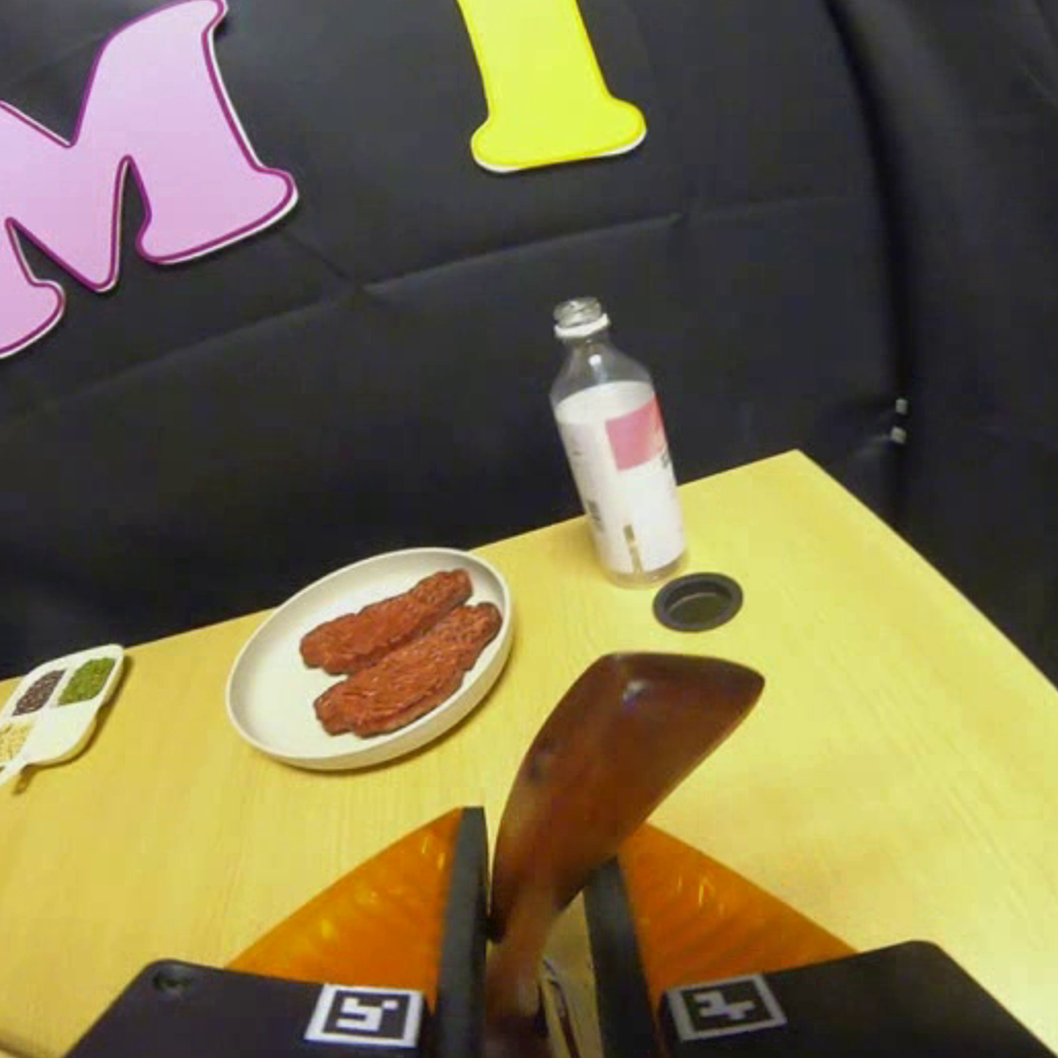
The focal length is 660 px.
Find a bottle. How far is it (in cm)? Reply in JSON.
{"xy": [605, 388], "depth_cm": 36.8}
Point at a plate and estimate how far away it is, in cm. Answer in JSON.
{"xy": [277, 685], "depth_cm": 43.0}
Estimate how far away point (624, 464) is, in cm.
38.5
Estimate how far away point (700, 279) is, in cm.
59.7
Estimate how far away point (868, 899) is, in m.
0.194
